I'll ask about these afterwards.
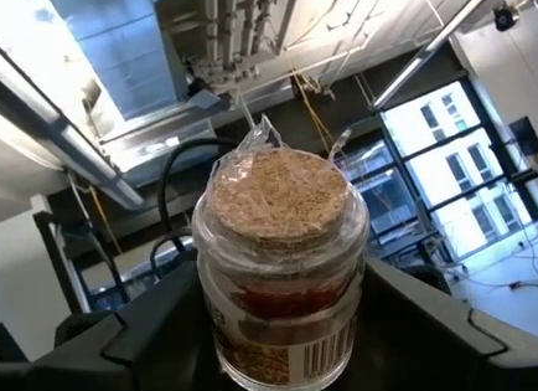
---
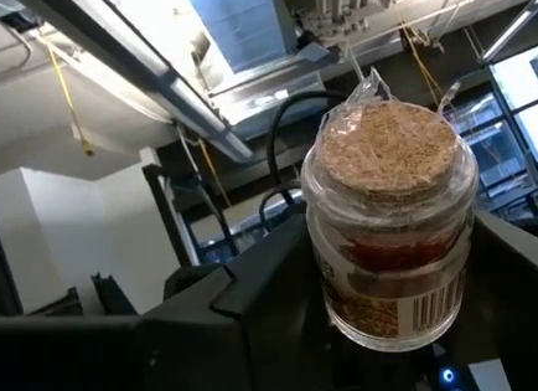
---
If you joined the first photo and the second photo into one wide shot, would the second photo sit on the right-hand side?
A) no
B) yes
A

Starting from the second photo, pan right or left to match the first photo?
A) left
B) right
B

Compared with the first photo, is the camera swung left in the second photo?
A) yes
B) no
A

